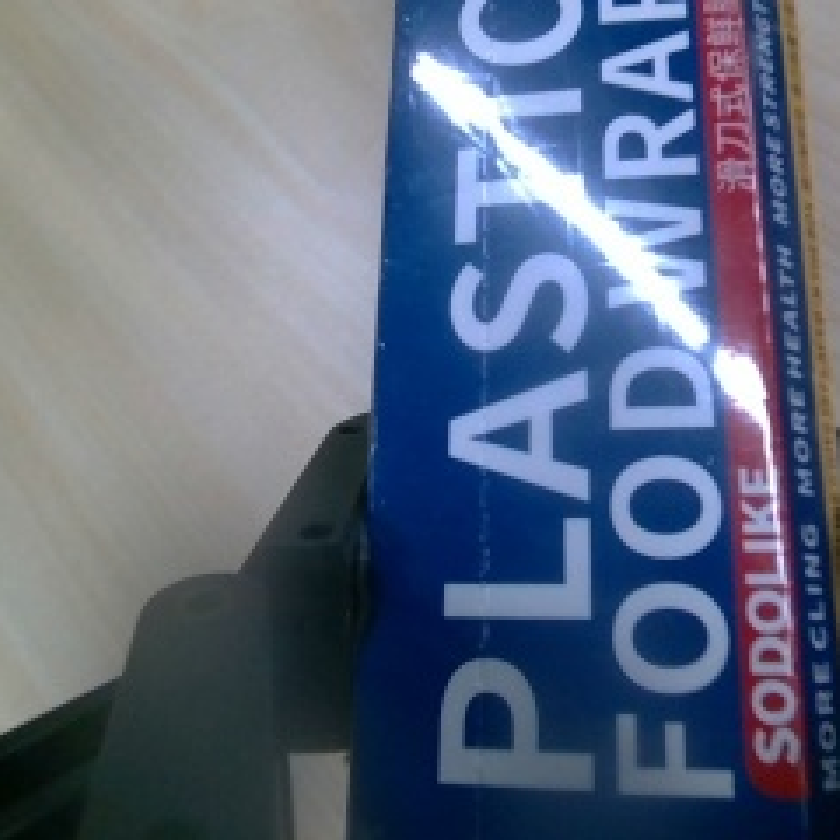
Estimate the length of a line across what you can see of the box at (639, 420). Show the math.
Real size ≈ 4.1 cm
Opposite edges: (372, 420), (827, 420)
Size in the image = 827 - 372 = 455 px
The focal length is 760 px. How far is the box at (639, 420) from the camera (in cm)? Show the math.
Distance = focal length * real size / size in the image = 760 * 4.1 / 455 = 6.8 cm
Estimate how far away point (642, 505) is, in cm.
6.3
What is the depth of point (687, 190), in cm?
7.1
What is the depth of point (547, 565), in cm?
6.3
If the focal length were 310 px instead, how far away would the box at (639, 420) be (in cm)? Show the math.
Distance = focal length * real size / size in the image = 310 * 4.1 / 455 = 2.8 cm
